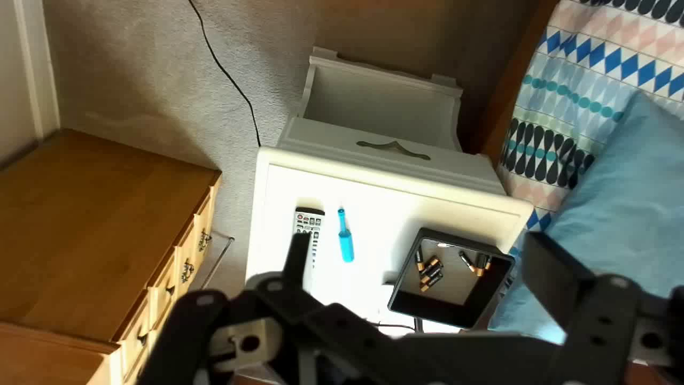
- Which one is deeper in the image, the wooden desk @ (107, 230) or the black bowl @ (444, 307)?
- the wooden desk
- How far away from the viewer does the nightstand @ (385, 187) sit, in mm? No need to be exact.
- 634 mm
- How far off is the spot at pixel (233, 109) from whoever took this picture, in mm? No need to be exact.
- 1298 mm
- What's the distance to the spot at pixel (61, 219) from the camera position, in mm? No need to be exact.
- 1064 mm
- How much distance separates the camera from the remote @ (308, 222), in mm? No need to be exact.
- 660 mm
